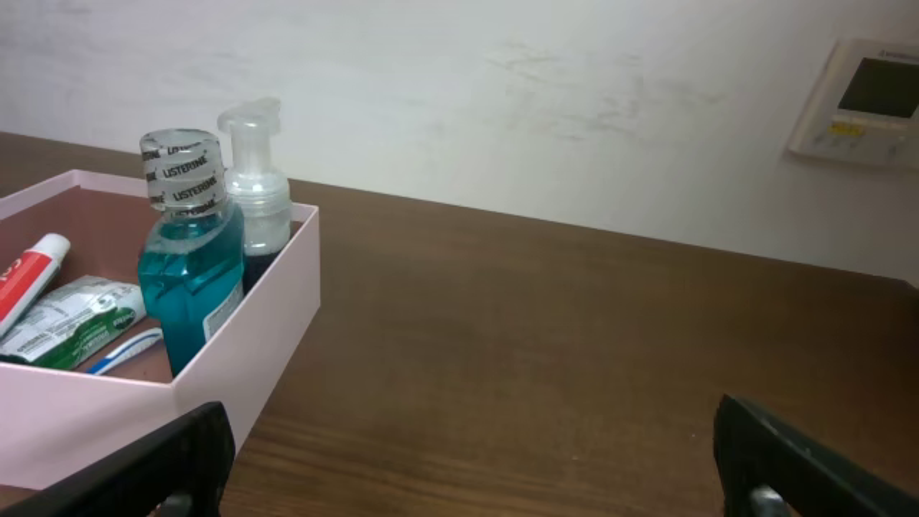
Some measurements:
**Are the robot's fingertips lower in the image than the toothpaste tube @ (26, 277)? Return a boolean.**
True

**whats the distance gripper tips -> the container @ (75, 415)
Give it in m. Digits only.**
0.211

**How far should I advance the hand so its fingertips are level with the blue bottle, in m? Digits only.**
0.115

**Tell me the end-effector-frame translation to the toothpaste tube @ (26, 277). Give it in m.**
left 0.273; down 0.062; forward 0.187

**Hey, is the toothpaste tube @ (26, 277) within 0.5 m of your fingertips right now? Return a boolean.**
True

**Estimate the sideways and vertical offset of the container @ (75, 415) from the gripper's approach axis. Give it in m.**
left 0.174; down 0.082

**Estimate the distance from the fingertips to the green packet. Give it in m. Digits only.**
0.329

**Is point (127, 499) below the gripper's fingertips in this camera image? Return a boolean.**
True

